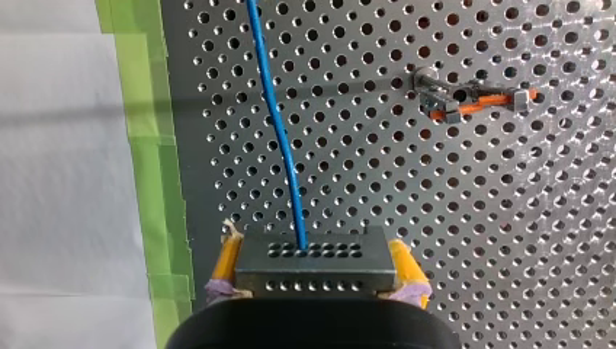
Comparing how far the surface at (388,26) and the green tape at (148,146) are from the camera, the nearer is the surface at (388,26).
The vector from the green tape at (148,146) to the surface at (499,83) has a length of 11.0 inches.
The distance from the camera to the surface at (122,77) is 13.8 inches.
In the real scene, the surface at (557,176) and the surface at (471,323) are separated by 5.6 inches, point to point.
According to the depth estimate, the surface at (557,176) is 13.3 inches from the camera.
